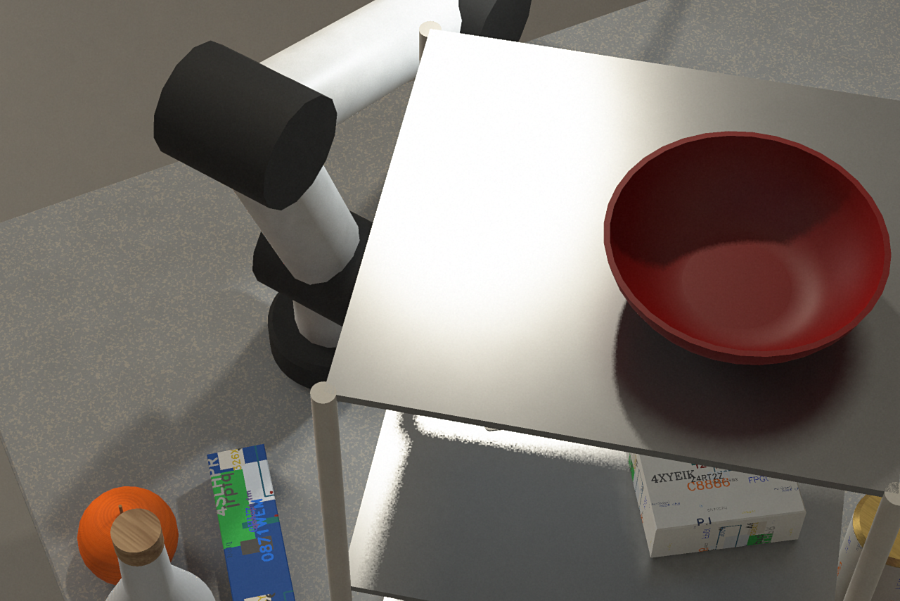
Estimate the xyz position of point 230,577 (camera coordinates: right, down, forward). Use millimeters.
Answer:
(-164, 206, 1396)

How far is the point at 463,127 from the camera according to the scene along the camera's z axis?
0.960 m

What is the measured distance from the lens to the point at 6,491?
2.329 metres

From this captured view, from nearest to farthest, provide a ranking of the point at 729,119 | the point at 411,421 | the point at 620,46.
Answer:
the point at 729,119 < the point at 411,421 < the point at 620,46

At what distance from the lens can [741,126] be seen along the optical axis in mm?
961

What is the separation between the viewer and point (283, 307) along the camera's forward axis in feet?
5.070

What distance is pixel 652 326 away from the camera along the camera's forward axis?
2.779ft

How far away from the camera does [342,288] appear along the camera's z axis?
1.433 m

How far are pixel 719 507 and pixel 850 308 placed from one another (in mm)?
180

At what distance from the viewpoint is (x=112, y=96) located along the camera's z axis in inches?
107.20

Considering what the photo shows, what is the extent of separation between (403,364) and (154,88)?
1936 millimetres

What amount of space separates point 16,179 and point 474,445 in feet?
5.584

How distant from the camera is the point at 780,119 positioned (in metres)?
0.964

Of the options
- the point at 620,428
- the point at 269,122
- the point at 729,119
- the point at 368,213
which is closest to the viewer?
the point at 620,428

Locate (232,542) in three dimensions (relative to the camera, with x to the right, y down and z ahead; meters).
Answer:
(-0.164, 0.183, 1.414)

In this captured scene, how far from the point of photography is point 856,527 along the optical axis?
133.0cm

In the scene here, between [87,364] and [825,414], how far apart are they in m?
0.841

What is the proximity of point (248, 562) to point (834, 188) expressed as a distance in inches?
25.84

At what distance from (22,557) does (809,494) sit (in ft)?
4.713

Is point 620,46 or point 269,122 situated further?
point 620,46

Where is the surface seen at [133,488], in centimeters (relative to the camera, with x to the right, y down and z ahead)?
(-23.8, 14.1, 141.5)

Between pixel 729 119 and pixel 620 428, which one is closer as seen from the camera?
pixel 620 428
